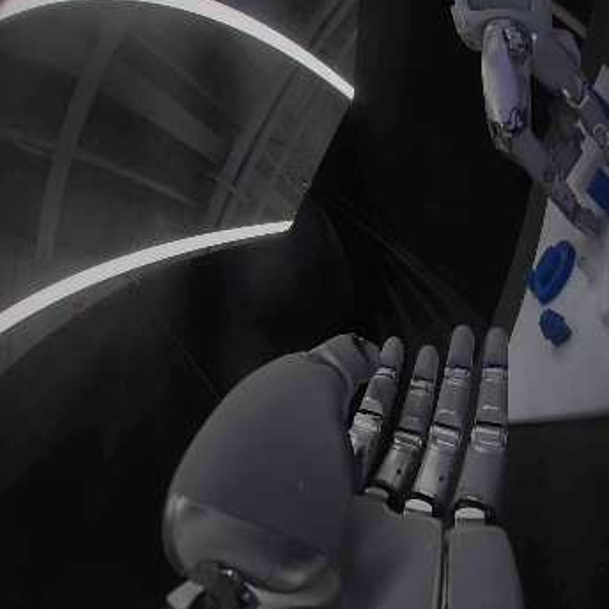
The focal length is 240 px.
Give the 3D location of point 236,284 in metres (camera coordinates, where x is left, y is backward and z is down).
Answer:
(0.255, -0.903, -0.065)

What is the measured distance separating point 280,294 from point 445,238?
0.827 meters

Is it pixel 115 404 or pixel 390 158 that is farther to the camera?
pixel 390 158

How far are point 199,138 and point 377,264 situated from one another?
5.774ft

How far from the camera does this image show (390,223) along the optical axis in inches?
47.41

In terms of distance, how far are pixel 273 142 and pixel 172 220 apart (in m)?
1.248

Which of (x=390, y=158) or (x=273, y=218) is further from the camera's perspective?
(x=273, y=218)

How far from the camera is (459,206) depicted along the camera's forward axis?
104.0cm

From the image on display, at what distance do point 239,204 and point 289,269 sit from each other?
6.236 ft

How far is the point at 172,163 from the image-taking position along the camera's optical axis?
1.789 metres

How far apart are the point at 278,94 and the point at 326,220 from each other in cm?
167.7

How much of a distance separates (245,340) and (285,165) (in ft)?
8.251

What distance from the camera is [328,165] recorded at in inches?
54.58

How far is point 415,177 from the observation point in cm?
114.8

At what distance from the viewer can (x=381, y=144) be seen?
123.8 centimetres

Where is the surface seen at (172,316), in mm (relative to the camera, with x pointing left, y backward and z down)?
(421, -718, 19)

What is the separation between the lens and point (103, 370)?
0.499 m

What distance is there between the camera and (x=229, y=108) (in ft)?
6.265

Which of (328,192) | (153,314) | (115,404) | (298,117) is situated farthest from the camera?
(298,117)

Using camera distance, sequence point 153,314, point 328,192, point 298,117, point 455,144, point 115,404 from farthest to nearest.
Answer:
point 298,117, point 328,192, point 455,144, point 153,314, point 115,404

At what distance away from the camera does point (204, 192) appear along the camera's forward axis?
2.195m

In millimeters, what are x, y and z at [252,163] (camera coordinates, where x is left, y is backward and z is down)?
(557, -2464, -1214)
